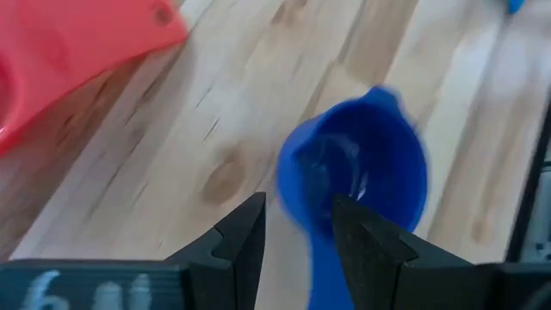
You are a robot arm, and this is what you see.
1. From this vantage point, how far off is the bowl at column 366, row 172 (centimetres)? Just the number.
17
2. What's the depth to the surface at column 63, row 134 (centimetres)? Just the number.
12
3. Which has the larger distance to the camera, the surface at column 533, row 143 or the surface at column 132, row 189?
surface at column 533, row 143
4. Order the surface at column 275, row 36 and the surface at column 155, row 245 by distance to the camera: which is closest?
surface at column 155, row 245
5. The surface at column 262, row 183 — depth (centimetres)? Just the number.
16
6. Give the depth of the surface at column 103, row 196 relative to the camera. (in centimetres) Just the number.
13
